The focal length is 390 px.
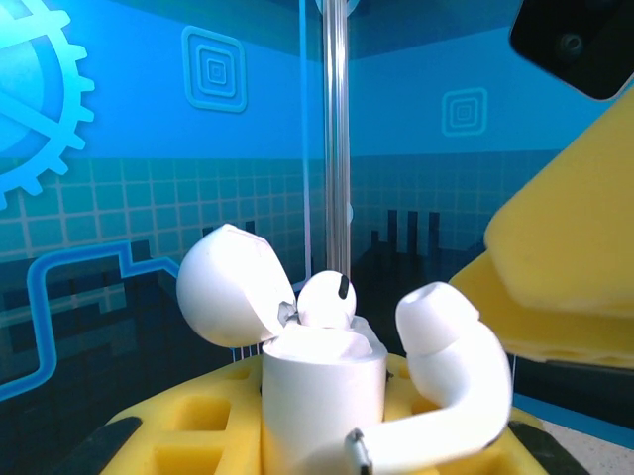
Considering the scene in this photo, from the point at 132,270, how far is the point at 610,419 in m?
0.735

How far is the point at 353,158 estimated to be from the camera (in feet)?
2.627

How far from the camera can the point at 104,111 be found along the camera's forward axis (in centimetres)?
47.6

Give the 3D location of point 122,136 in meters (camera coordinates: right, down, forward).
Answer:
(-0.251, -0.130, 0.495)

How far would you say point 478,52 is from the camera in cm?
62.2

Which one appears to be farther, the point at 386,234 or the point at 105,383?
the point at 386,234

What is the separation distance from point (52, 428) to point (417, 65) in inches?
30.22

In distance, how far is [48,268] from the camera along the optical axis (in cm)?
44.2

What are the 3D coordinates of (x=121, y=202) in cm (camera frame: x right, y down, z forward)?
(-25.6, -4.5, 50.2)

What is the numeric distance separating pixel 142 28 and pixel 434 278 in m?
0.617

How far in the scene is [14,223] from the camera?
0.415 meters

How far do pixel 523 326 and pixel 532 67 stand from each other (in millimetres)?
627

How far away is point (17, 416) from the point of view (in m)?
0.429

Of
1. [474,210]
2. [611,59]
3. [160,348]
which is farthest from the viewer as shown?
[474,210]

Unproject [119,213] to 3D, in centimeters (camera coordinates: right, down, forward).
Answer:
(-25.8, -3.1, 50.0)

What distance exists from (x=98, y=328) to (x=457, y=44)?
69.4 centimetres

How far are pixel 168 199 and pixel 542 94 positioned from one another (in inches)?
22.63

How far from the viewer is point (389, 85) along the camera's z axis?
2.387 feet

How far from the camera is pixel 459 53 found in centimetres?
64.0

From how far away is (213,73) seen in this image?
23.25 inches

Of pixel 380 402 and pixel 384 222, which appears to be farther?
pixel 384 222

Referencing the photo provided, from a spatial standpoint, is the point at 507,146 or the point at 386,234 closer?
the point at 507,146

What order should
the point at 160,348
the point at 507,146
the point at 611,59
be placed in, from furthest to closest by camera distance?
the point at 507,146, the point at 160,348, the point at 611,59
